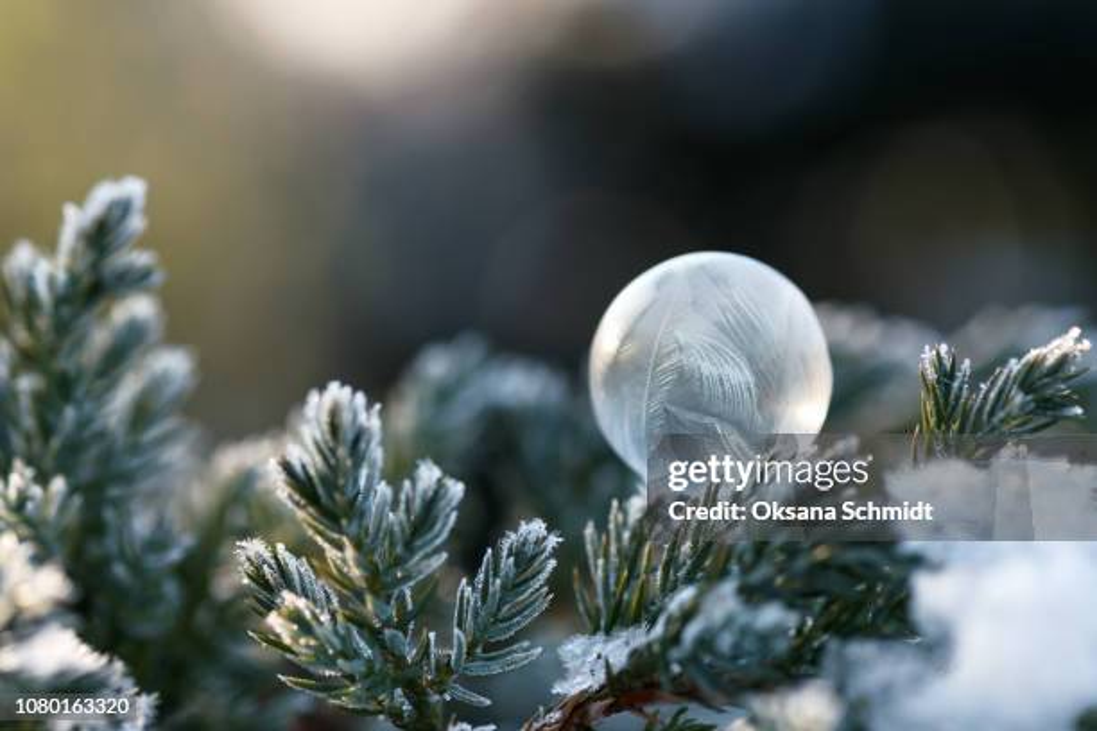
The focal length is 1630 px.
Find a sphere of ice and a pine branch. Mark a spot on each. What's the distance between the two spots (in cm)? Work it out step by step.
Sphere of ice: pixel (708, 355), depth ≈ 24.3 cm
Pine branch: pixel (1001, 393), depth ≈ 22.5 cm
Offset across the image ≈ 3.9 cm
Depth offset = 24.3 - 22.5 = 1.8 cm
Total distance = √(offset across the image² + depth offset²) = √(3.9² + 1.8²) = 4.3 cm
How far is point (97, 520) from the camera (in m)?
0.301
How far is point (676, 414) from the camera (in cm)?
24.4
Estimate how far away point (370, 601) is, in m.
0.214
